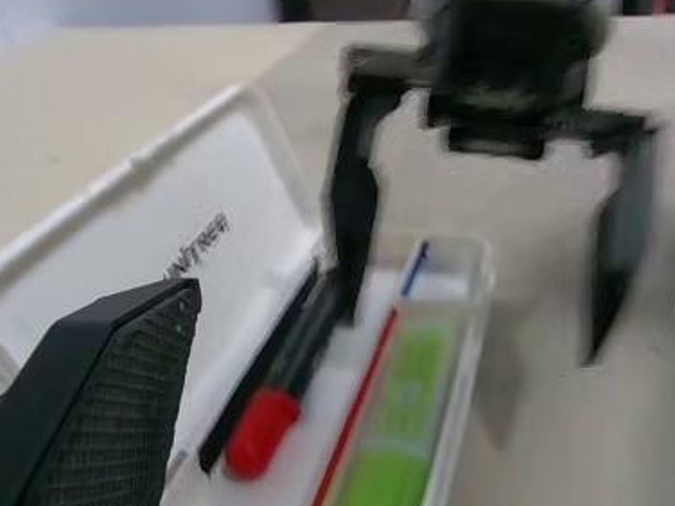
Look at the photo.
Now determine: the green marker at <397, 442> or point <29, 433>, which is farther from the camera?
the green marker at <397, 442>
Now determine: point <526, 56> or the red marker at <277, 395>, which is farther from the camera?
the red marker at <277, 395>
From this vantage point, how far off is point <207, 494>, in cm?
22.1 cm
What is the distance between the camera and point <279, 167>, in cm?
29.4 cm
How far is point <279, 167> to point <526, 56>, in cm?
12.4 cm
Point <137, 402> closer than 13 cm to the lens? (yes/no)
yes
